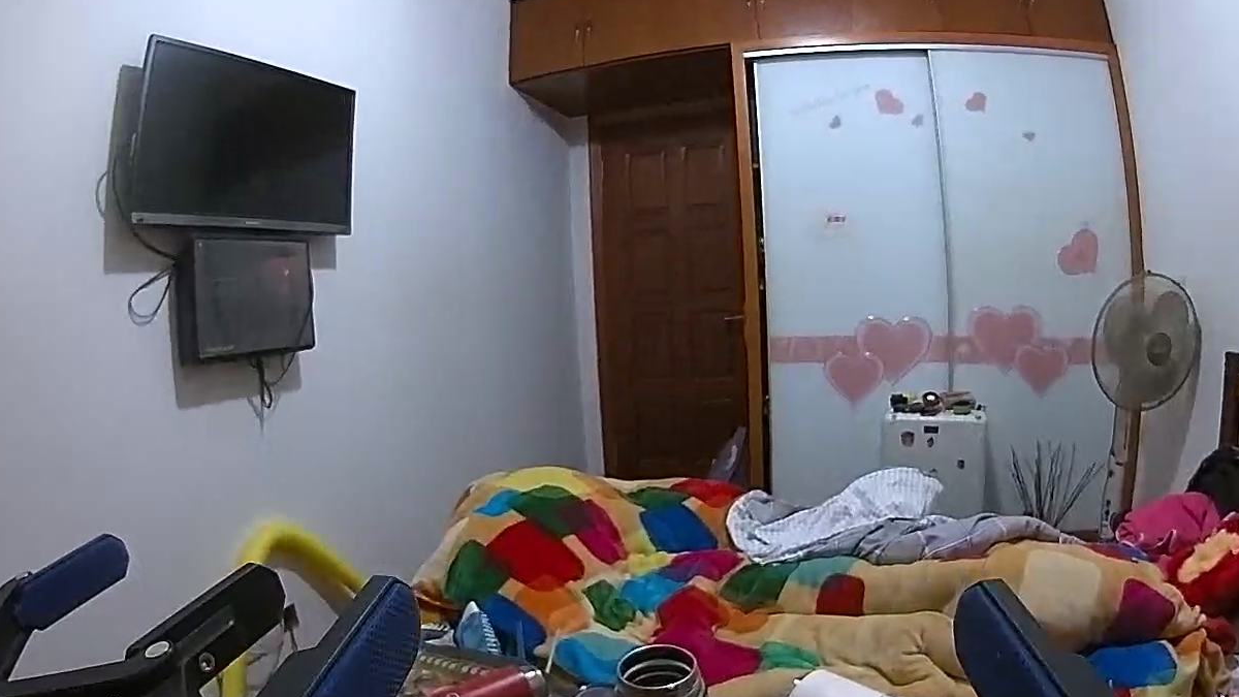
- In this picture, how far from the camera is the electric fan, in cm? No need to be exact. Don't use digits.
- one hundred fifty-three centimetres
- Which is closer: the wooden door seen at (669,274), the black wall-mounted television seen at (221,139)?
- the black wall-mounted television
